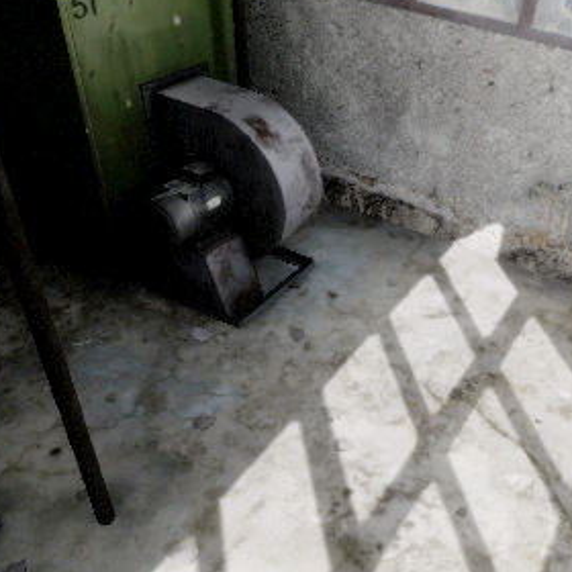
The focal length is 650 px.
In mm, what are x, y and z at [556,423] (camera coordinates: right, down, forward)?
(2497, 1277, 5601)

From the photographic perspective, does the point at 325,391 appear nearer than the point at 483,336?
Yes

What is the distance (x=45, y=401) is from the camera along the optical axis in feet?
20.3

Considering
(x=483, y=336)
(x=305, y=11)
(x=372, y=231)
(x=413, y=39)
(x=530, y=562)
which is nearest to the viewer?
(x=530, y=562)

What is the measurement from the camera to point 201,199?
6.47 metres

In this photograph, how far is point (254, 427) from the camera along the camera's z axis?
19.0ft

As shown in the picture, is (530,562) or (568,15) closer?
(530,562)

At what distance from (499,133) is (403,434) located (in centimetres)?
356

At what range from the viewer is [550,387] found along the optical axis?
5984mm

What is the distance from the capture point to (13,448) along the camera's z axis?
578cm

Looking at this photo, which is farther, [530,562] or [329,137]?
[329,137]

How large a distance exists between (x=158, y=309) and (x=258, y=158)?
6.41 ft

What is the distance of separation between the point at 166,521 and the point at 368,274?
3.63 m

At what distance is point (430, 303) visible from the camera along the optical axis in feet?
23.4

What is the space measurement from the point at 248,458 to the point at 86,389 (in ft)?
5.50

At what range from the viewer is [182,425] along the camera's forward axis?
5866 millimetres

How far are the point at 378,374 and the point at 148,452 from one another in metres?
2.13

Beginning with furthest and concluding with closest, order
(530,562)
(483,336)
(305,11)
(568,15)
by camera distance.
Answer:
1. (568,15)
2. (305,11)
3. (483,336)
4. (530,562)

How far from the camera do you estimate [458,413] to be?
5781 millimetres

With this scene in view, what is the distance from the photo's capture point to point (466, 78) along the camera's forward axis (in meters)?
6.94

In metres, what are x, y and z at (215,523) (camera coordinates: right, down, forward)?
(-0.48, 1.79, 5.05)

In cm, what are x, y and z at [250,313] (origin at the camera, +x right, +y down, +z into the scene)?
(-30, 30, 694)

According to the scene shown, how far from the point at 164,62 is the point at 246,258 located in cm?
201
